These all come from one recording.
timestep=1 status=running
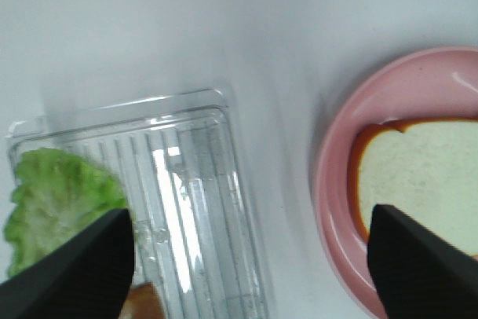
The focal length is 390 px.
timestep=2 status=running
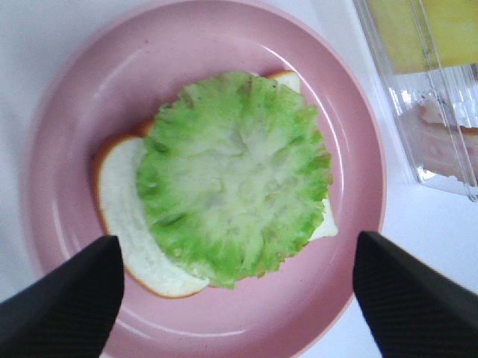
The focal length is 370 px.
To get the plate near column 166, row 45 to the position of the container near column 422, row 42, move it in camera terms 0.153 m to the right, 0.013 m up and 0.037 m forward.
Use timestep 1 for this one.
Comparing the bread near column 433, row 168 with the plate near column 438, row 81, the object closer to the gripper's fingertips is the bread.
